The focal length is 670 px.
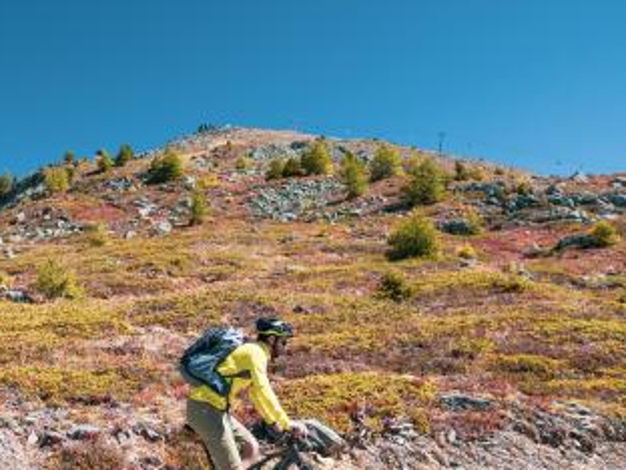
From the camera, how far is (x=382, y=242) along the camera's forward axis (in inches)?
2060

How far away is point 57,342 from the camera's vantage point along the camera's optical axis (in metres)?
19.6

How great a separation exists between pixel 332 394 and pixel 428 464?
2.92 m

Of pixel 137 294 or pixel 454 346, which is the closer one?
pixel 454 346

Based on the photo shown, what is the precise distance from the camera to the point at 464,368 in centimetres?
2039

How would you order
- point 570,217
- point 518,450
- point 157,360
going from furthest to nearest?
point 570,217 → point 157,360 → point 518,450

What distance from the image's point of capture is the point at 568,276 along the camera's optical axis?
42027 mm

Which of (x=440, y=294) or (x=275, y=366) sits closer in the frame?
(x=275, y=366)

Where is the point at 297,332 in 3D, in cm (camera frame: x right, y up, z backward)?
(-74, -350, -2446)

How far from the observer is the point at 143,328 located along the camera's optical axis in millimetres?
22940

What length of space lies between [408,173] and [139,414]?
6686cm

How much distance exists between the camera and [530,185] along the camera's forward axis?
74.3 m

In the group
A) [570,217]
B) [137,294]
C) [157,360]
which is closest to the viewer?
[157,360]

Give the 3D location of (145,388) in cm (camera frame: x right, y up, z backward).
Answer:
(-425, -392, -1637)

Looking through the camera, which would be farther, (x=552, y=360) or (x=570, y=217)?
(x=570, y=217)

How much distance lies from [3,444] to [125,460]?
258 centimetres

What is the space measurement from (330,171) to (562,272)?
38.0 m

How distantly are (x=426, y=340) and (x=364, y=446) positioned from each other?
8.42 m

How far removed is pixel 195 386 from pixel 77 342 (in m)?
13.4

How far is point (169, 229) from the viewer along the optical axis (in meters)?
56.9

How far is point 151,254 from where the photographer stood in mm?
42137

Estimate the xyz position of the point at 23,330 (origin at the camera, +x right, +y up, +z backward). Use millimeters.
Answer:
(-9825, -3327, -21063)

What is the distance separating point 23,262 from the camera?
40.1 meters
